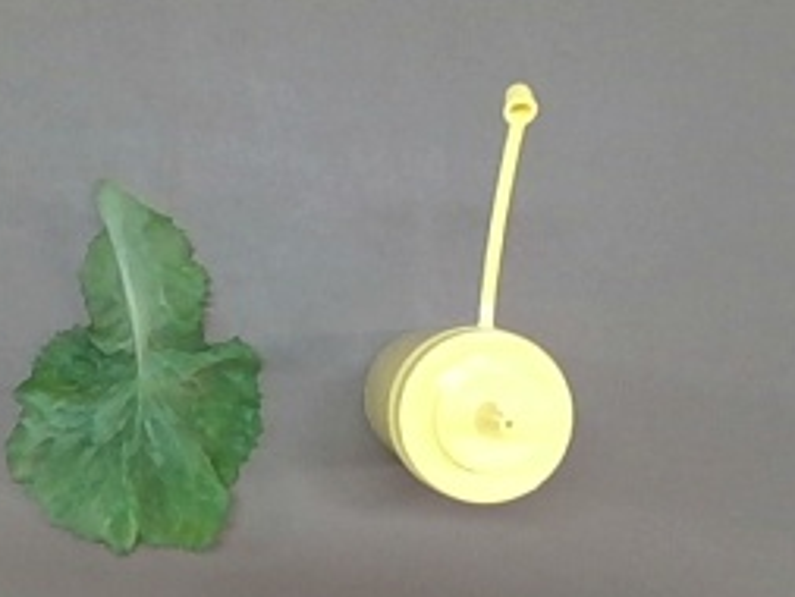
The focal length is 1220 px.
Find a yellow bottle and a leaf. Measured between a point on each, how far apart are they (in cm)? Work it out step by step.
Yellow bottle: pixel (472, 403), depth ≈ 41.9 cm
Leaf: pixel (136, 435), depth ≈ 57.9 cm
Offset in the image plane ≈ 13.3 cm
Depth offset = 57.9 − 41.9 = 16.0 cm
Total distance = √(offset in the image plane² + depth offset²) = √(13.3² + 16.0²) = 20.8 cm
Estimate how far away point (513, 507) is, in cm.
59.5
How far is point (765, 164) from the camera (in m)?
0.587
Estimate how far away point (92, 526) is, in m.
0.591
